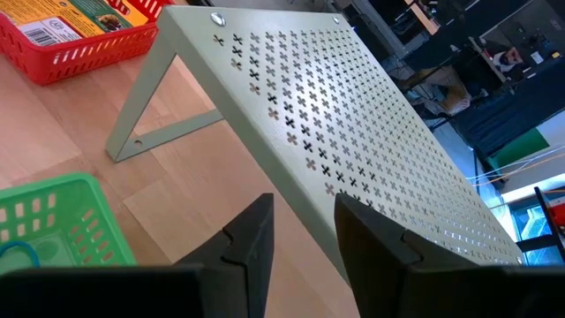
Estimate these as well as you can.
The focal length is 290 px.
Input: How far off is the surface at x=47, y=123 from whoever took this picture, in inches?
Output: Around 8.8 inches.
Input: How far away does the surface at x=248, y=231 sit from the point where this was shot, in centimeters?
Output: Estimated at 7.3 centimeters.
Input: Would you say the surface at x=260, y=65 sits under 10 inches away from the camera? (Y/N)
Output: Y
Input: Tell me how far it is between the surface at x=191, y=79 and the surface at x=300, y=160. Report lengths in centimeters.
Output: About 25.0 centimeters, straight-line.
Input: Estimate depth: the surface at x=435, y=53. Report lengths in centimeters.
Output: It's roughly 302.0 centimeters from the lens.
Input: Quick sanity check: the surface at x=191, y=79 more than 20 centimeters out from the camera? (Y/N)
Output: Y
